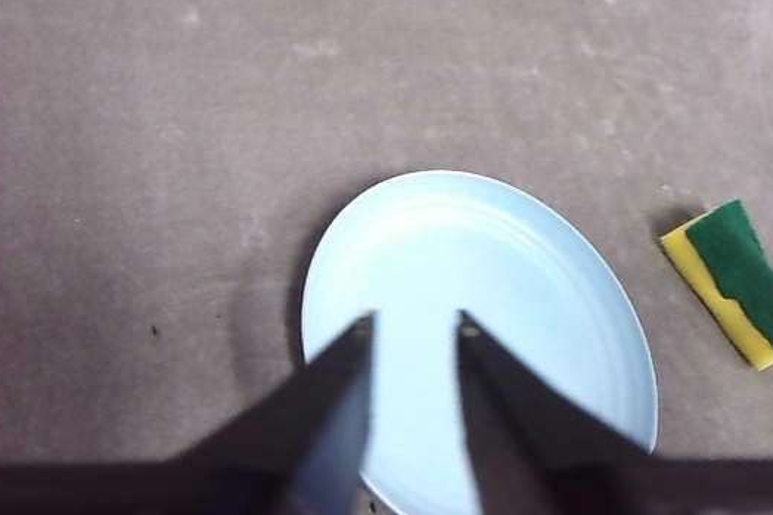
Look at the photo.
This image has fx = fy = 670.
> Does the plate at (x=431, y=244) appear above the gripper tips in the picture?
Yes
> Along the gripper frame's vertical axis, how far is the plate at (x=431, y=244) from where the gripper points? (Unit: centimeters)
Down 8.9cm
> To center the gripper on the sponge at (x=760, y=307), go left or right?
Right
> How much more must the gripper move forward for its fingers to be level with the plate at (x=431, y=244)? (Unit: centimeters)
Approximately 24.6cm
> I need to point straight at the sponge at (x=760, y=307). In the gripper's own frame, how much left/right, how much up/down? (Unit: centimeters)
Right 22.1cm and down 14.7cm
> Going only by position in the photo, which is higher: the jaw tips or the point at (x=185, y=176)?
The point at (x=185, y=176)
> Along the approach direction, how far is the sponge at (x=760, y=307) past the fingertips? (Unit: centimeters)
Approximately 27.7cm
